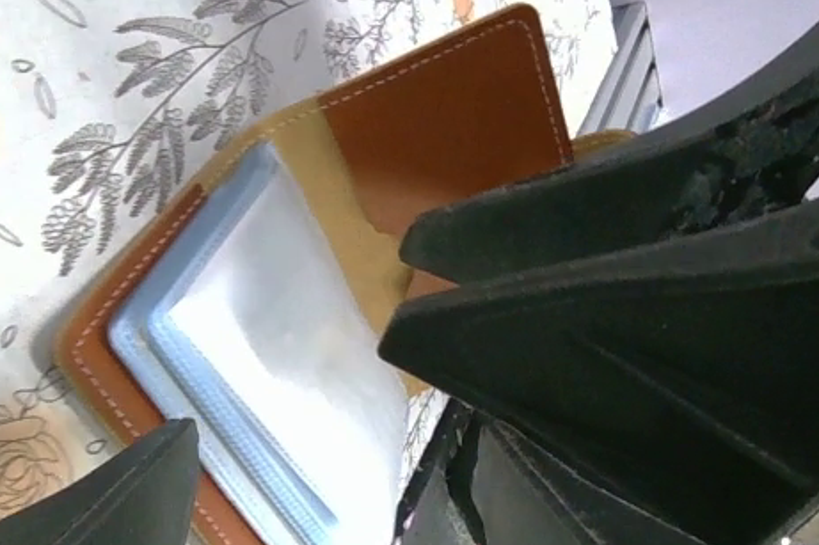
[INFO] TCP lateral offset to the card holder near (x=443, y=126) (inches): right: 1.0
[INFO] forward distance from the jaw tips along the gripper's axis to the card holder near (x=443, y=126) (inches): 3.4
